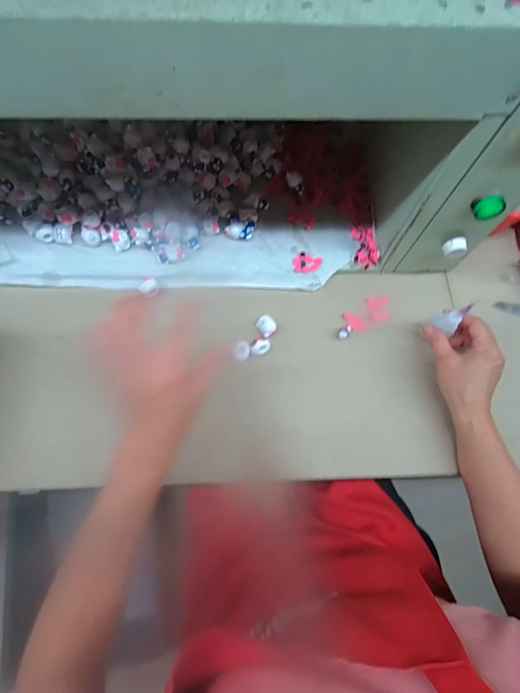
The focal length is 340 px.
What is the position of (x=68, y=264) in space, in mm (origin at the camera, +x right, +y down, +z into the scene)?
(-253, -109, 445)

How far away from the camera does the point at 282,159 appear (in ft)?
1.639

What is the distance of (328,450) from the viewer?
18.78 inches

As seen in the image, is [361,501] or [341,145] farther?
[341,145]

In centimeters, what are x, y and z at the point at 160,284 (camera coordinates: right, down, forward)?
(-13.2, -8.2, 44.8)

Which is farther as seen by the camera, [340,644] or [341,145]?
[341,145]

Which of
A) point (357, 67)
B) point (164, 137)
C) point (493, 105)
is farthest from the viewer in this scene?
point (164, 137)

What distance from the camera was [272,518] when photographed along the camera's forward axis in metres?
0.460

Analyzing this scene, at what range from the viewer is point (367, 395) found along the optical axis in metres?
0.465

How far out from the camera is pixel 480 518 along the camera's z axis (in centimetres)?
36.9

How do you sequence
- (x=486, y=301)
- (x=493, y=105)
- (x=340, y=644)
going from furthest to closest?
(x=486, y=301)
(x=493, y=105)
(x=340, y=644)

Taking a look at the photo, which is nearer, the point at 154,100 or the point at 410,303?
the point at 154,100

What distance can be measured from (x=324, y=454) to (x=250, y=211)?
1.177 feet

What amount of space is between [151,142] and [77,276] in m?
0.200

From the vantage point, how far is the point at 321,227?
1.575ft

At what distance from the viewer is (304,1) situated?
206 millimetres

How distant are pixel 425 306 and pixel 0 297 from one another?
1.912 ft

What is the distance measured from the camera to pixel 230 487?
1.519 ft

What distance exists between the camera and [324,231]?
1.572ft

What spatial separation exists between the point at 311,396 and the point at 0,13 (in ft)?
1.501

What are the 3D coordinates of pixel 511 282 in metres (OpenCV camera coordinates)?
(0.363, -0.092, 0.485)

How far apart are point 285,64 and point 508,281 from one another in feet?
1.447

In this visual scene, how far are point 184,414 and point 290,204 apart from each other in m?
0.341
